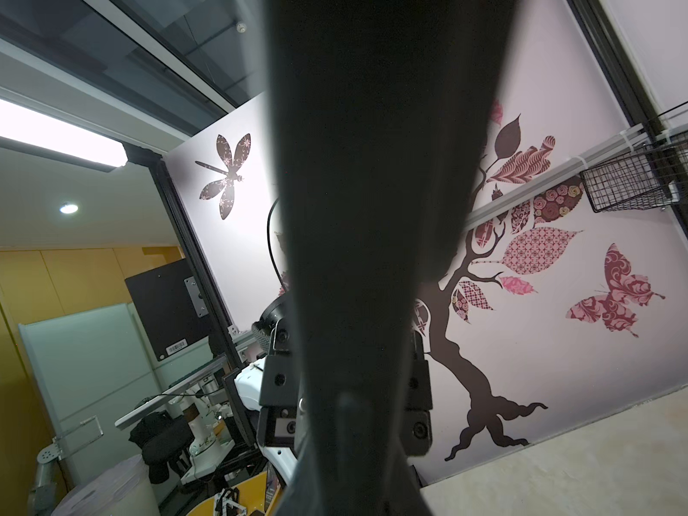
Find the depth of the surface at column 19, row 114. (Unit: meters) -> roughly 0.471 meters
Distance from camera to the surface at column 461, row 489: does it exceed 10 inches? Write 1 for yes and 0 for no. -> 1
